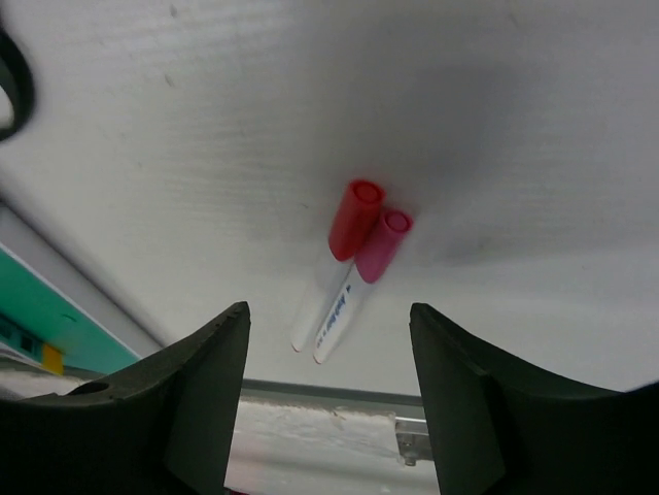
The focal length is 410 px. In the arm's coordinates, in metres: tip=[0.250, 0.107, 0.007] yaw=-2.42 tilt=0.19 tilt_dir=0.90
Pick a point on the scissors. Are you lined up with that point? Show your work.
Scissors: at (16, 81)
Where the gripper would land: (338, 270)
Gap right in the picture ~ -0.095 m
Gap up in the picture ~ 0.072 m
Picture right, in the arm's axes = (cos(yaw), sin(yaw)) = (cos(-2.42), sin(-2.42)) = (-0.751, -0.661)
Picture up, in the arm's axes = (-sin(yaw), cos(yaw)) = (0.661, -0.751)
Move = gap right * picture right + gap up * picture up = -0.095 * (-0.751, -0.661) + 0.072 * (0.661, -0.751) = (0.119, 0.009) m
New position = tip + move = (0.250, 0.107) + (0.119, 0.009) = (0.369, 0.116) m
Length of the move = sqrt(0.119**2 + 0.009**2) = 0.119 m
Lined up (within 0.02 m)? 0.119 >= 0.02, so no
